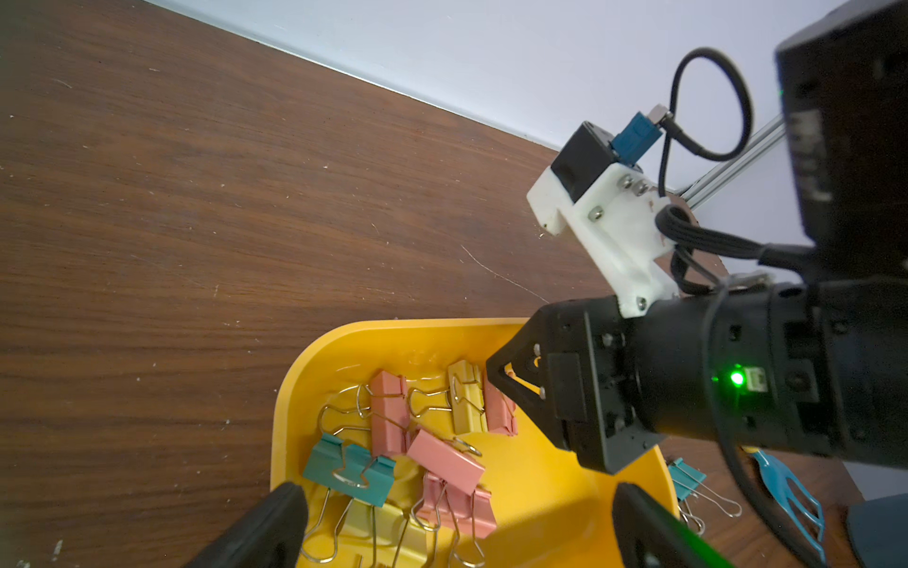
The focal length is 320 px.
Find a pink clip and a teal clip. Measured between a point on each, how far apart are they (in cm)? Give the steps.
Pink clip: pixel (430, 452), depth ≈ 20.9 cm
Teal clip: pixel (342, 466), depth ≈ 19.0 cm
Difference in the image plane ≈ 5.1 cm
Depth difference = 20.9 - 19.0 = 1.9 cm
Straight-line distance = √(difference in the image plane² + depth difference²) = √(5.1² + 1.9²) = 5.4 cm
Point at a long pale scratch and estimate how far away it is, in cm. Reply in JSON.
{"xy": [461, 245], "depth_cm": 34.6}
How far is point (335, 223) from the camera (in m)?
0.294
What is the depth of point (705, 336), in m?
0.113
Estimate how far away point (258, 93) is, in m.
0.331
